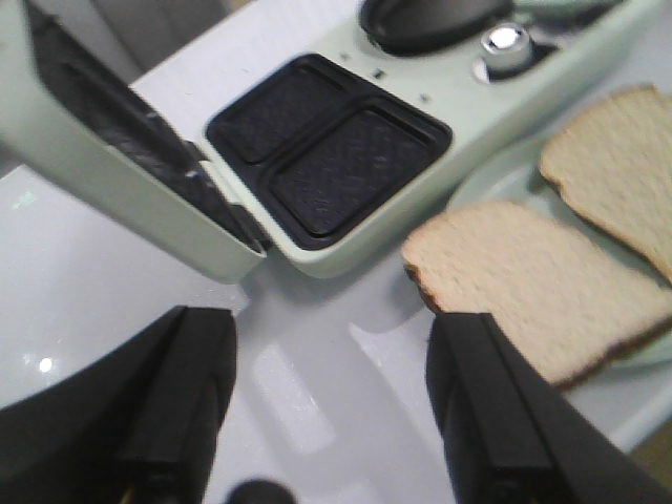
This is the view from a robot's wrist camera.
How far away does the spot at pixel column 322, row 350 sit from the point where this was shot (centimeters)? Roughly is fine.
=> 37 centimeters
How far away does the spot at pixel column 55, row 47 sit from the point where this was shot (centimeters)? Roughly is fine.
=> 30 centimeters
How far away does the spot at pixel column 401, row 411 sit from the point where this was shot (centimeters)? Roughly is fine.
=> 32 centimeters
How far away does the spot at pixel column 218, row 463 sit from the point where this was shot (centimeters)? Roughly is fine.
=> 35 centimeters
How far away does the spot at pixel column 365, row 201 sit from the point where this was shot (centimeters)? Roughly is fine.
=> 36 centimeters
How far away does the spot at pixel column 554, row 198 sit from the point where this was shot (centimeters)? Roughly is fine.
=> 36 centimeters
